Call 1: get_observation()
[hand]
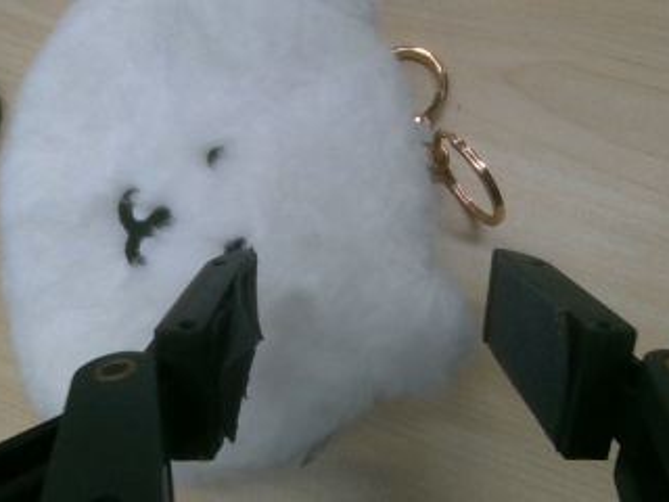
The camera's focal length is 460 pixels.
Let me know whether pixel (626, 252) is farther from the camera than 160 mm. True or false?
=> false
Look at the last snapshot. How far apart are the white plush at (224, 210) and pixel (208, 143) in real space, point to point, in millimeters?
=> 21 mm
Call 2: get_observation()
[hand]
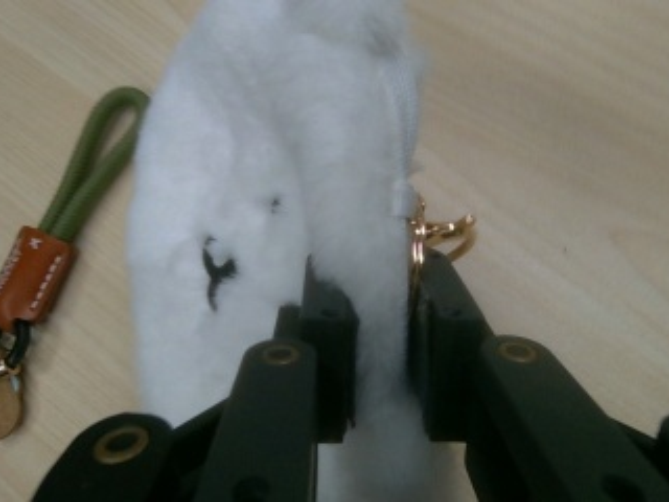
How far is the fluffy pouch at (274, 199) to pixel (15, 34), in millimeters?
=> 176 mm
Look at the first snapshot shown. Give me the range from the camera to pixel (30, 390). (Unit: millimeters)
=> 139 mm
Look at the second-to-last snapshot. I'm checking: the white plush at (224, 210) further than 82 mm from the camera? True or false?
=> true
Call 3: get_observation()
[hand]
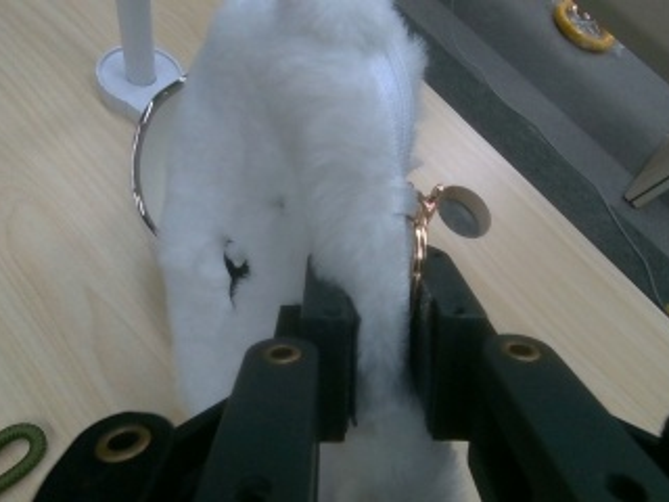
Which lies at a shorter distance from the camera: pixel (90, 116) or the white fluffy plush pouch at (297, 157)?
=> the white fluffy plush pouch at (297, 157)
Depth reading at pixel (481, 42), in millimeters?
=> 1603 mm
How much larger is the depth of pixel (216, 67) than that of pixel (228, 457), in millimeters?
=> 72 mm
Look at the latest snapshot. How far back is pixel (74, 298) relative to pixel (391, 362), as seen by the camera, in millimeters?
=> 169 mm
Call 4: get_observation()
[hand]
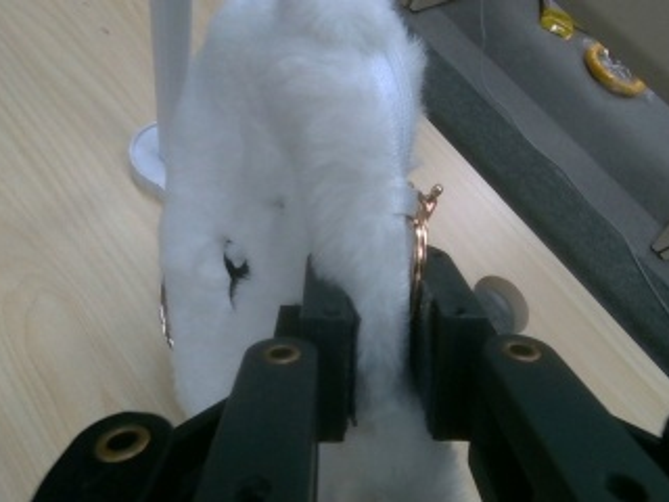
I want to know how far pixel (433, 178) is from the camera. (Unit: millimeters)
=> 395 mm
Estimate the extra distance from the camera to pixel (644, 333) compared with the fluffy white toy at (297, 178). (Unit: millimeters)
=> 1152 mm
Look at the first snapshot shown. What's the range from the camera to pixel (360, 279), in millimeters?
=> 128 mm
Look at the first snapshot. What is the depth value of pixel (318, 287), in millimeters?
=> 128 mm
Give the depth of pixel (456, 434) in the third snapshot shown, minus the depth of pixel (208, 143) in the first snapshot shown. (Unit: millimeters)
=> -58 mm
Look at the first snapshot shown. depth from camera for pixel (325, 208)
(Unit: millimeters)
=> 132 mm
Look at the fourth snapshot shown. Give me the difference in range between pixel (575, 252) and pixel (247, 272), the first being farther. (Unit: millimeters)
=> 1184 mm
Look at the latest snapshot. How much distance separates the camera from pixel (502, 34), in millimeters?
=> 1727 mm
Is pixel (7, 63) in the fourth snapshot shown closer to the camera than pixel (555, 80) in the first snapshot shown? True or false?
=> false
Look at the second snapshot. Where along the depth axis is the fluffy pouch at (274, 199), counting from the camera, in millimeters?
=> 118 mm
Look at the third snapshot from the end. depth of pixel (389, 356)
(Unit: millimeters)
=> 86 mm
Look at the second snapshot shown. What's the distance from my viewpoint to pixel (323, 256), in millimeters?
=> 89 mm
